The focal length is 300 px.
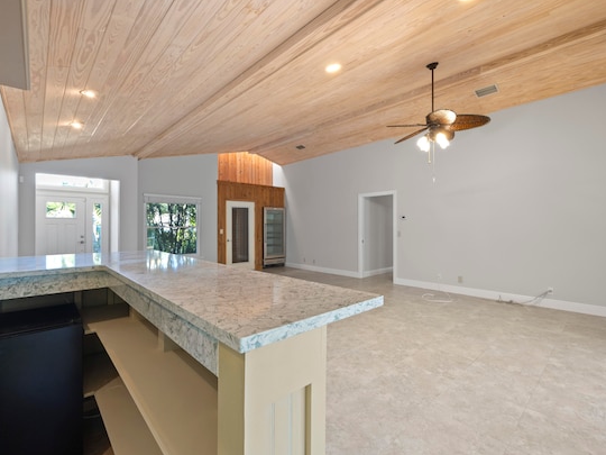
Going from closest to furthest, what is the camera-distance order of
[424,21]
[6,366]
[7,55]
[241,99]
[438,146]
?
[7,55]
[6,366]
[424,21]
[241,99]
[438,146]

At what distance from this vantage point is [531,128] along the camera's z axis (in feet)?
14.5

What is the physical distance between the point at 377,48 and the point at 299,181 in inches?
229

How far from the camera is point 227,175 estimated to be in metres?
8.14

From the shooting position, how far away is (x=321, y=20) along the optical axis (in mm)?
2173

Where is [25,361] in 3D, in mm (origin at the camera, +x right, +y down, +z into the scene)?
(-1272, 617, 1465)

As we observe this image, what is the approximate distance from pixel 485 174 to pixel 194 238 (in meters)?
6.24

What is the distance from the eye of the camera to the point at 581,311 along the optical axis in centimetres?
397

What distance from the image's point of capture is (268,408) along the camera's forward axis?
2.22 feet

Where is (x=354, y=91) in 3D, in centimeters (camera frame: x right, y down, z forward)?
(70, -181, 397)

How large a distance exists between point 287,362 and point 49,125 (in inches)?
144

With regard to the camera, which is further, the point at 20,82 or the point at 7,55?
the point at 20,82

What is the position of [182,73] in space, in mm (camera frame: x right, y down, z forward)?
(-928, -1196, 2408)

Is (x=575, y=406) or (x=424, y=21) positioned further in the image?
(x=424, y=21)

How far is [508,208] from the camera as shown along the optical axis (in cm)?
464

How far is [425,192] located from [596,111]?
8.67 ft

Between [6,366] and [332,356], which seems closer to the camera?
[6,366]

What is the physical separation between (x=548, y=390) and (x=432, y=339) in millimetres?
1127

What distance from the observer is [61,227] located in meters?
5.97

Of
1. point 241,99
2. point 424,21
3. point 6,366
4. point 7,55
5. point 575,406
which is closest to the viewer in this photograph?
point 7,55

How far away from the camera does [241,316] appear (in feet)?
2.47

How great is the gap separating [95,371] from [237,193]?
21.2 feet

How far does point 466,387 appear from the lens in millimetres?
2231
